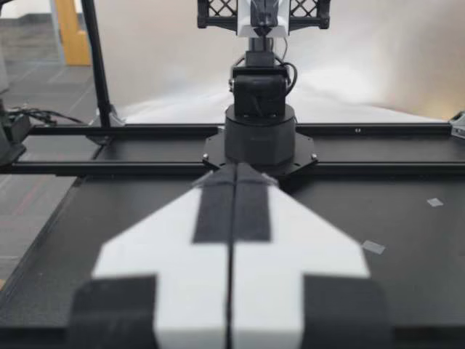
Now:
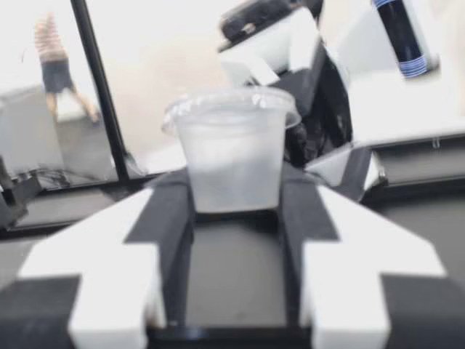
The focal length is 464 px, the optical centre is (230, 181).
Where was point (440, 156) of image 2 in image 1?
[361, 140]
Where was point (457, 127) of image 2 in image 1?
[377, 116]
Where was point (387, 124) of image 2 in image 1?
[325, 106]
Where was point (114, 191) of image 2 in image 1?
[97, 136]
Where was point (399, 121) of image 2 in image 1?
[335, 104]
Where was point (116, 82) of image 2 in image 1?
[105, 42]
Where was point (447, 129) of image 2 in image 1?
[369, 116]
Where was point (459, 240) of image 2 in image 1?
[357, 212]
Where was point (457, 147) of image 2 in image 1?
[373, 134]
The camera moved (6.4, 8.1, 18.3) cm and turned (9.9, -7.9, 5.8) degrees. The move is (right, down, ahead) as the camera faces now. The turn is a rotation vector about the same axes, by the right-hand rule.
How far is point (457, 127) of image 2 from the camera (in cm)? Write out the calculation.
Match in image 1: (377, 116)
Lens distortion: small
With the camera's turn undone = (377, 116) rotated by (-9.9, 7.9, -5.8) degrees = (445, 177)
Shift in y = 177 − 127 = 50 px
Pixels from centre = 177 − 181 = -4 px
Depth = (focal length × move down − pixels from centre × move ahead) / shift = (464 × 8.1 − (-4) × 18.3) / 50 = (3758.4 − (-73.2)) / 50 = 3831.6 / 50 = 76.6 cm
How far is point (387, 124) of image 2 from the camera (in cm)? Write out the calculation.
Match in image 1: (325, 106)
Lens distortion: small
With the camera's turn undone = (325, 106) rotated by (-9.9, 7.9, -5.8) degrees = (388, 173)
Shift in y = 173 − 124 = 49 px
Pixels from centre = 173 − 181 = -8 px
Depth = (focal length × move down − pixels from centre × move ahead) / shift = (464 × 8.1 − (-8) × 18.3) / 49 = (3758.4 − (-146.4)) / 49 = 3904.8 / 49 = 79.7 cm
